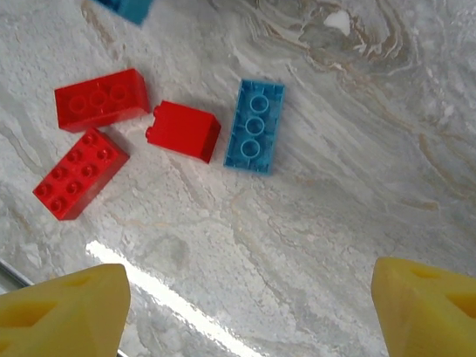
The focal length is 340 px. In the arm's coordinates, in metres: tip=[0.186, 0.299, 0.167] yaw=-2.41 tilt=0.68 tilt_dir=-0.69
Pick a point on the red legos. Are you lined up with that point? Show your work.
Red legos: pixel (100, 100)
Where the gripper would land if it went straight down: (275, 245)
Offset right in the picture ≈ -0.123 m
Offset up in the picture ≈ 0.106 m
Picture right, in the arm's axes = (cos(yaw), sin(yaw)) = (cos(-2.41), sin(-2.41)) = (-0.744, -0.668)
Picture up, in the arm's axes = (-sin(yaw), cos(yaw)) = (0.668, -0.744)
Move = offset right * picture right + offset up * picture up = -0.123 * (-0.744, -0.668) + 0.106 * (0.668, -0.744) = (0.162, 0.003) m
Target = tip + move = (0.186, 0.299) + (0.162, 0.003) = (0.348, 0.302) m
Distance to move = sqrt(0.162^2 + 0.003^2) = 0.162 m
Lined up (within 0.02 m)? 0.162 >= 0.02, so no
